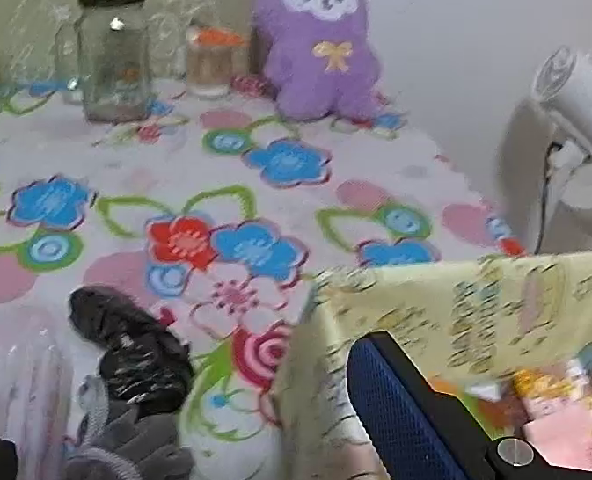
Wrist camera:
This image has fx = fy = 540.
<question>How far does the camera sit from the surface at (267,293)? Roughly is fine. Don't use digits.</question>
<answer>thirty-seven centimetres</answer>
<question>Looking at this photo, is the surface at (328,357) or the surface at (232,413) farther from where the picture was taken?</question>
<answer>the surface at (232,413)</answer>
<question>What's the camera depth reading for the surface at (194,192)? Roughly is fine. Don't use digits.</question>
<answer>forty-five centimetres</answer>
